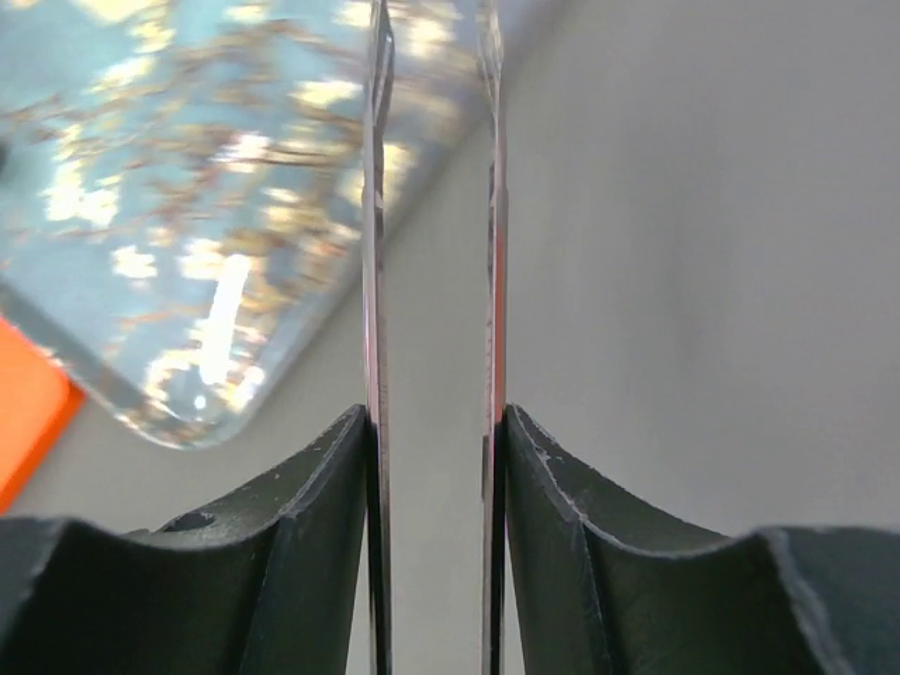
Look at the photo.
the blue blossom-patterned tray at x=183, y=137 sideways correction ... left 14.5 cm
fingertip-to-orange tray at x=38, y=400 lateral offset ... left 23.5 cm
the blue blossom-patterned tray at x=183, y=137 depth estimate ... 30.5 cm
